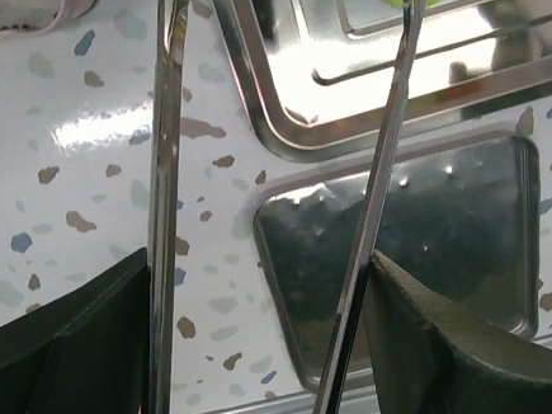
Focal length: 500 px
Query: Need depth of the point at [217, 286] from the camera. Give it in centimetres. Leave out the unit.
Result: 34.7
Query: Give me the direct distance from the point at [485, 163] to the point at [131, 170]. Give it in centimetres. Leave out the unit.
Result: 22.3
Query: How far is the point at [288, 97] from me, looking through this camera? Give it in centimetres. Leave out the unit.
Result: 28.3
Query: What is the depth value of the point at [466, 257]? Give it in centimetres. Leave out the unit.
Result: 35.0
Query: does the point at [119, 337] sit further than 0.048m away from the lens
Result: yes
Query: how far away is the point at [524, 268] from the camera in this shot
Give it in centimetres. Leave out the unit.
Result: 35.9
